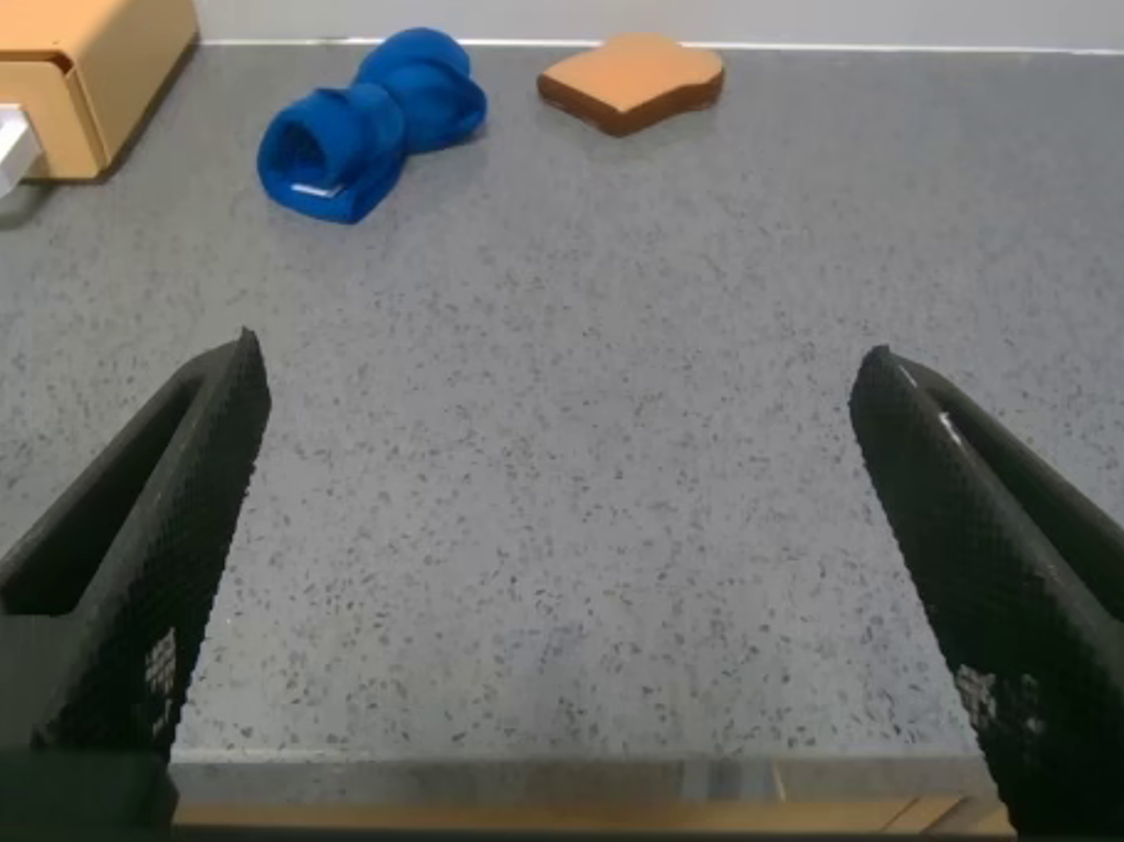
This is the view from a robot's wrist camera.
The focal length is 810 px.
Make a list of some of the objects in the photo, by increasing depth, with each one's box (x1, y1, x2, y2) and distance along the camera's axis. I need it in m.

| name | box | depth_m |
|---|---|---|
| blue cloth | [257, 27, 487, 222] | 0.432 |
| toy bread slice | [539, 35, 724, 136] | 0.540 |

